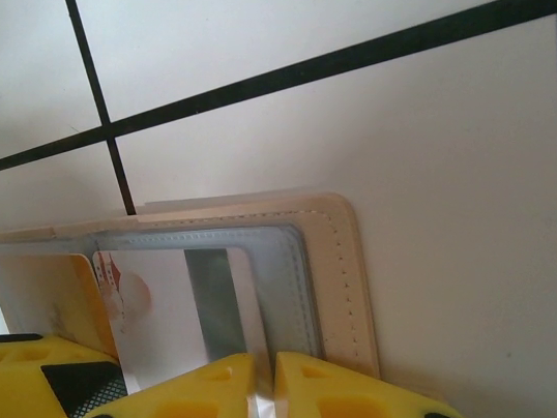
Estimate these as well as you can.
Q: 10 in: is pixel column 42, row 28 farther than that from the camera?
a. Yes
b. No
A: b
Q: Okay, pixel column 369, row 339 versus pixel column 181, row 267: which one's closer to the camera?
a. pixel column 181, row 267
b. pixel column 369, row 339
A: b
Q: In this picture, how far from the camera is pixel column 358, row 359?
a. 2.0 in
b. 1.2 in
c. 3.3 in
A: c
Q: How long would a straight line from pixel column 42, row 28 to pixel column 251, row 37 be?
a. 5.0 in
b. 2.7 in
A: b
